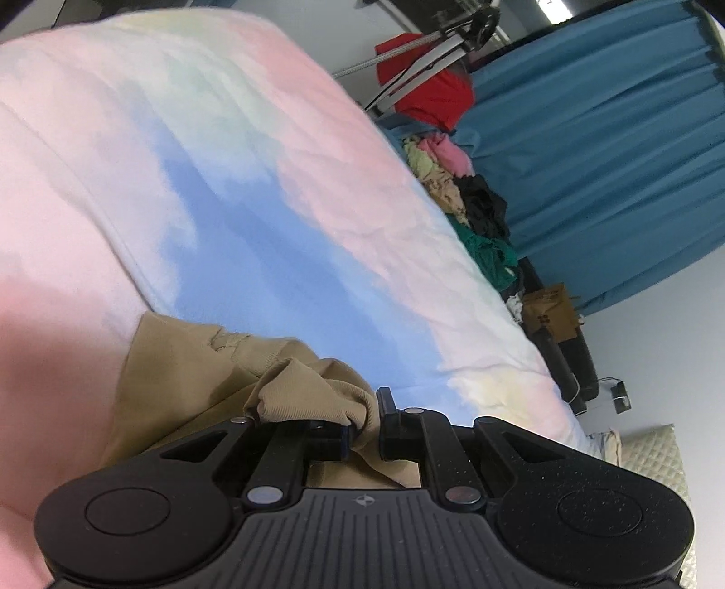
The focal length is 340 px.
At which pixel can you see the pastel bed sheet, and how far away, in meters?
(254, 190), 0.228 meters

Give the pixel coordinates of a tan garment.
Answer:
[181,376]

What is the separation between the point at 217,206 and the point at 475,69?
55.25 inches

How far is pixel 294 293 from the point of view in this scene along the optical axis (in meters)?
0.227

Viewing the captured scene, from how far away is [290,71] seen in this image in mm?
333

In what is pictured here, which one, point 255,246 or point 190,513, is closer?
point 190,513

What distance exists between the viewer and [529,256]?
1.674 m

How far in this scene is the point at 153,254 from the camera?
14.8 centimetres

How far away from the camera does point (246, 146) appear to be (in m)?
0.235

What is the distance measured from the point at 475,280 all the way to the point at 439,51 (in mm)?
688

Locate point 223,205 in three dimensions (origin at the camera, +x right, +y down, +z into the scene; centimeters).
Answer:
(-9.3, -7.0, 19.8)

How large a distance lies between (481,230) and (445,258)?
0.848 m

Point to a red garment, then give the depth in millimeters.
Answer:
(434, 94), 976 millimeters

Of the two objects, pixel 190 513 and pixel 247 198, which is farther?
pixel 247 198

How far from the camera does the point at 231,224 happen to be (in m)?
0.200

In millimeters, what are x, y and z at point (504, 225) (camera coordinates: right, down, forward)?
(587, -372, 1332)

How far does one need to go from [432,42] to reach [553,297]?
4.455 ft

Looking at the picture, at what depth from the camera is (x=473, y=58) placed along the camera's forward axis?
3.715 feet

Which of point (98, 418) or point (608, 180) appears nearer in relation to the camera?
point (98, 418)

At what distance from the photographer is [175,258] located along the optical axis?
0.158 m
